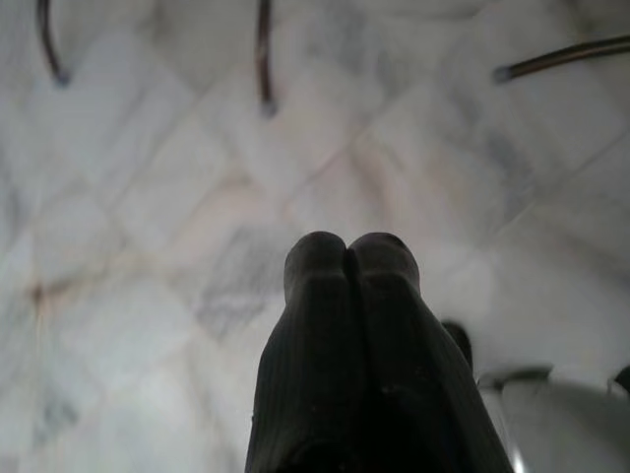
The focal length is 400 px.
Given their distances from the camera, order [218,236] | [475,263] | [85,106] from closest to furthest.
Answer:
[475,263] → [218,236] → [85,106]

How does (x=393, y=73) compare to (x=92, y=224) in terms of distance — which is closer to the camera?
(x=393, y=73)

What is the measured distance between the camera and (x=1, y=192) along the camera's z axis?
823 millimetres

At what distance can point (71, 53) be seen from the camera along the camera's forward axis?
32.50 inches

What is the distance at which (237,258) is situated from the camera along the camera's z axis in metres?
0.681

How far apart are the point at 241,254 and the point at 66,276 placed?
0.367 m

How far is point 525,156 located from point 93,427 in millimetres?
869

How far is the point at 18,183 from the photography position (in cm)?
81.9

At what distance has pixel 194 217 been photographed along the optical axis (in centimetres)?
70.9

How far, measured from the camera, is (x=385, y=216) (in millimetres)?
643

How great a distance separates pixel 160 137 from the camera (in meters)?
0.767

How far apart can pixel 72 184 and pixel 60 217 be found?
6.9 cm

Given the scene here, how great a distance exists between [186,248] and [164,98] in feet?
1.024

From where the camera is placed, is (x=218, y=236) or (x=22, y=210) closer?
(x=218, y=236)

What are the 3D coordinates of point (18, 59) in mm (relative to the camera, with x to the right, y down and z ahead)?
(-634, -377, 840)

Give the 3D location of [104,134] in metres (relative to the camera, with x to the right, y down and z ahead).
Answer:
(-0.425, -0.206, 0.795)

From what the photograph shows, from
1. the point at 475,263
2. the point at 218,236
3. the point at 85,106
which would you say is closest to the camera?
the point at 475,263

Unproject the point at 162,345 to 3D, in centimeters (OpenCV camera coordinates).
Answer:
(-26.9, 18.8, 69.3)

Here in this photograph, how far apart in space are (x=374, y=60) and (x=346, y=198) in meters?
0.252

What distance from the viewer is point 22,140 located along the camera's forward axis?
2.705ft

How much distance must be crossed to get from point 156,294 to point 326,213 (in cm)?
33.5

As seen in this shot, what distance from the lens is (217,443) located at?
658 millimetres

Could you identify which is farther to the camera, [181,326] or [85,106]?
[85,106]
